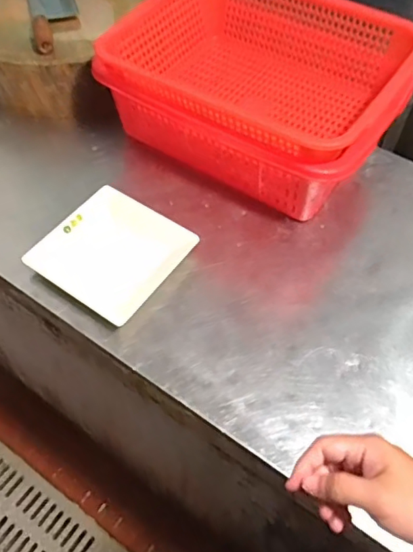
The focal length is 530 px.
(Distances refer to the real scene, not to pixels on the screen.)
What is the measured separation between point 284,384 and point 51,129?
637mm

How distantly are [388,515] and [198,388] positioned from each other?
32.3 cm

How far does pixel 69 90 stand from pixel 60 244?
0.325 meters

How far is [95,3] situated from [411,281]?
31.49 inches

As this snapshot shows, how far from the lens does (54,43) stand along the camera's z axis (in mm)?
926

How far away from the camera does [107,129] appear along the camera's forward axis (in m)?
0.975

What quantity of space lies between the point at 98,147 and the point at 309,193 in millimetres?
401

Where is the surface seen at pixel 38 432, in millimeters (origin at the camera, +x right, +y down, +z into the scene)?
(-464, 430, 1486)

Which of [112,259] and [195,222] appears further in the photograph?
[195,222]

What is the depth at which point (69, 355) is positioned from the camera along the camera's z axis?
35.11 inches

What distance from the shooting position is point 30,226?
834 millimetres

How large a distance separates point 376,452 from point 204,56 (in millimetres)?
815

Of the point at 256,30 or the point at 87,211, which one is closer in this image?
the point at 87,211

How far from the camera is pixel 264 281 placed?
0.789 metres

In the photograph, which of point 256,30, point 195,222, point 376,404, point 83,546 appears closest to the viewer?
point 376,404

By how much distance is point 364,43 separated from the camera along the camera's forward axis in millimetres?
862

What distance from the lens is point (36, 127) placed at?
39.00 inches

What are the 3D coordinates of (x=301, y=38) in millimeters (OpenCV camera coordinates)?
(167, -417, 919)

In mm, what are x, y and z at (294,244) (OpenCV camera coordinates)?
(136, -49, 829)

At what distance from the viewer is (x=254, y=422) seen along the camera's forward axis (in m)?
0.670

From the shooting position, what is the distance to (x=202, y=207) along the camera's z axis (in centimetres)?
86.7

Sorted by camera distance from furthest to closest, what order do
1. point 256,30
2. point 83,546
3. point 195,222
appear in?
point 83,546 → point 256,30 → point 195,222

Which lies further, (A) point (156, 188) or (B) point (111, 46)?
(A) point (156, 188)
